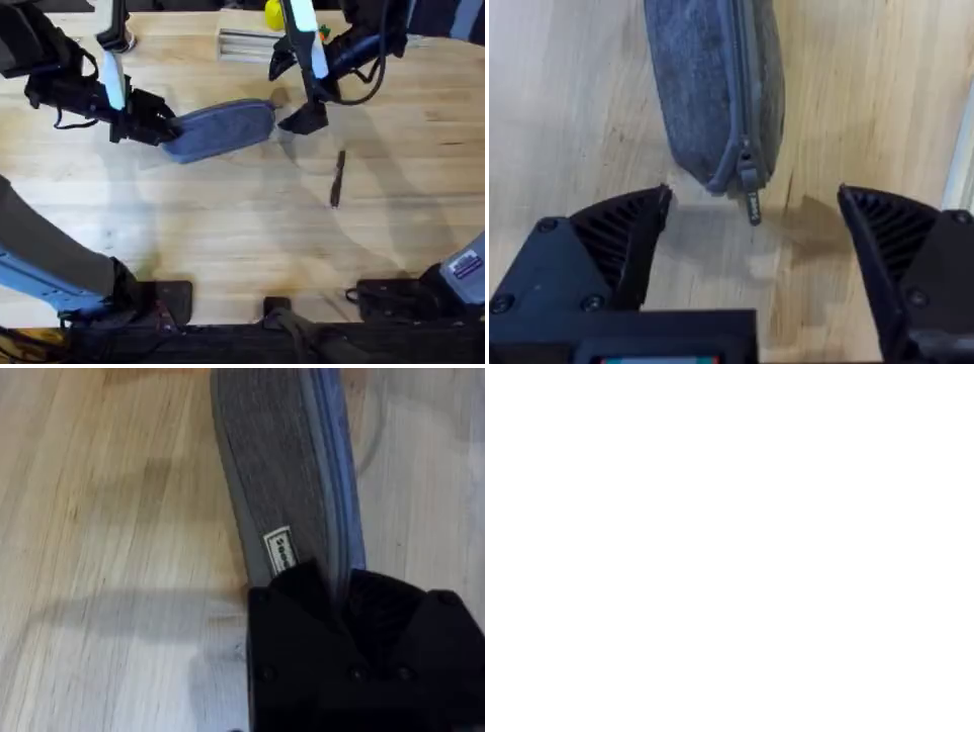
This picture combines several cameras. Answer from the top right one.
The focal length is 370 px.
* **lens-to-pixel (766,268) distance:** 27.4 centimeters
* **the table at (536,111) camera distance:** 25.4 centimeters
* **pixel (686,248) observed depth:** 26.6 centimeters
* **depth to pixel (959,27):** 29.7 centimeters
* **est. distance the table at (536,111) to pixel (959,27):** 33.4 centimeters
